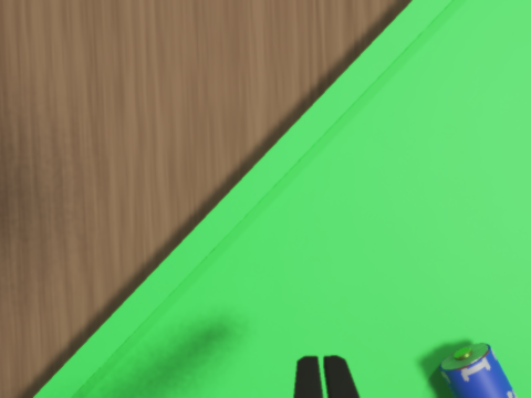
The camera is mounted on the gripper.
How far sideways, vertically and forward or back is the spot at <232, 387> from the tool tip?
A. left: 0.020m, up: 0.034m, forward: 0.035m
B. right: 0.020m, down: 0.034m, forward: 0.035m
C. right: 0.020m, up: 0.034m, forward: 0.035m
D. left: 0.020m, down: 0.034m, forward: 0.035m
D
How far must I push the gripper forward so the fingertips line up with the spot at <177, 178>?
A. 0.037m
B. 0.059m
B
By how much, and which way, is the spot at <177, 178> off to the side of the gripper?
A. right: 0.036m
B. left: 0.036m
B
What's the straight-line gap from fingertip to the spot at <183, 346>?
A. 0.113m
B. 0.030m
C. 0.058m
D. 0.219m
C
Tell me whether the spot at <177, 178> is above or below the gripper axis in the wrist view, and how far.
up: 0.019m
